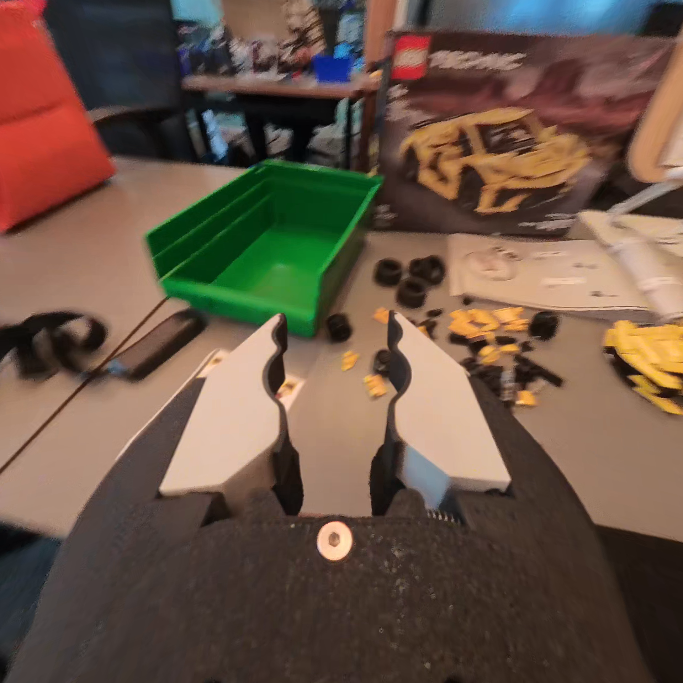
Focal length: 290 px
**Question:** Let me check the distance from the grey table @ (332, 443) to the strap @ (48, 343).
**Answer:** 12.5 inches

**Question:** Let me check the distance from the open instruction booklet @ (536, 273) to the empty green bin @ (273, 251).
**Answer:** 17.0 inches

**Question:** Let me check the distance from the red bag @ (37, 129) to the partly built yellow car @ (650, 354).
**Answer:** 37.3 inches

